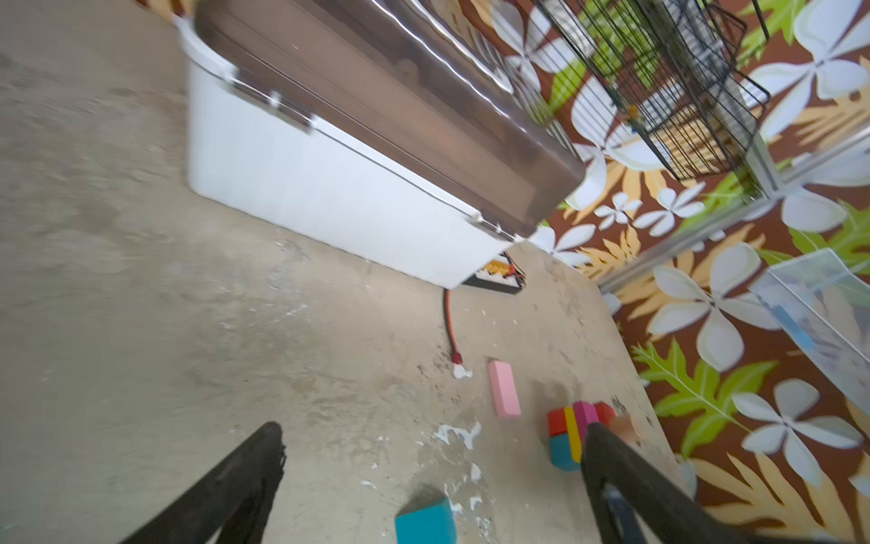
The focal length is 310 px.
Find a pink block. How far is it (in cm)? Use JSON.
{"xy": [505, 397], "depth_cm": 36.9}
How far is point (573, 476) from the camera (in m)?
0.395
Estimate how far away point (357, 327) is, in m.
0.312
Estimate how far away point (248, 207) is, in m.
0.287
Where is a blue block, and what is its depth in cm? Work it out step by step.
Location: (427, 526)
Edges: (396, 527), (453, 520)
Span in pixels = √((453 − 396)² + (527 − 520)²) = 57 px
Real span ≈ 4.6 cm
Distance from the camera = focal length × real span / span in pixels = 310 × 4.6 / 57 = 25.0 cm
